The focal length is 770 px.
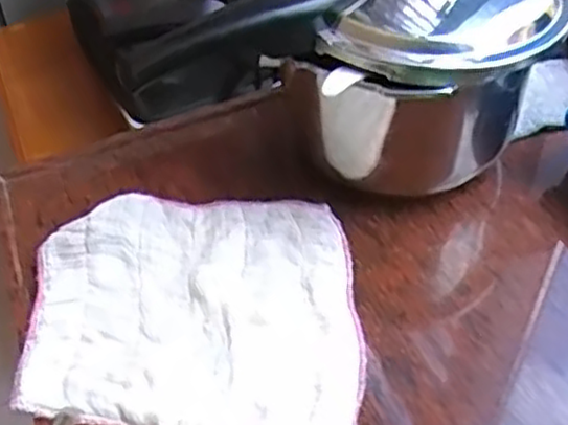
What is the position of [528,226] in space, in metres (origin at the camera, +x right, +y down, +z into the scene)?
(0.202, 0.011, 0.662)

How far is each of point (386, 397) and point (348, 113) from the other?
226 millimetres

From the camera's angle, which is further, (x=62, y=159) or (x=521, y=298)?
(x=62, y=159)

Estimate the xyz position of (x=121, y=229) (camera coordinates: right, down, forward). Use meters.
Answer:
(-0.135, 0.014, 0.632)

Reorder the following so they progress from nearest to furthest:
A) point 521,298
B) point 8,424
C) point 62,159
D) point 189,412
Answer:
point 189,412 < point 521,298 < point 62,159 < point 8,424

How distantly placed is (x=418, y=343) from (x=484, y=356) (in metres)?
0.046

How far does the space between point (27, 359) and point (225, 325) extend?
14.9 cm

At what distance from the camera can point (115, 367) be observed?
56.2 centimetres

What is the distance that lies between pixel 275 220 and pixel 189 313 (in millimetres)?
113

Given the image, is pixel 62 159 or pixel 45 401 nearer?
pixel 45 401

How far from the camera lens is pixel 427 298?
601 mm

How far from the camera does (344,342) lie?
56.8cm

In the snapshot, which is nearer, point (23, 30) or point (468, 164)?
point (468, 164)

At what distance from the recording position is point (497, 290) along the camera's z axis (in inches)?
23.72

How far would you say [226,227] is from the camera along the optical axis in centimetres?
64.1

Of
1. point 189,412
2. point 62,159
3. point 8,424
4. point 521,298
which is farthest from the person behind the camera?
point 8,424

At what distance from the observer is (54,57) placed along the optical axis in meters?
1.442

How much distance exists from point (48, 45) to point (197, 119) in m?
0.823

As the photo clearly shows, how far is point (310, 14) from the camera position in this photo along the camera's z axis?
54.3cm

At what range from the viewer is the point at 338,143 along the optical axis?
647mm

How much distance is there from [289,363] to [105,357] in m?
0.137

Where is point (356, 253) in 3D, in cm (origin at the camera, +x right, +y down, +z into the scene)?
(5.7, 3.3, 62.6)

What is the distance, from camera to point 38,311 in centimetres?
59.0
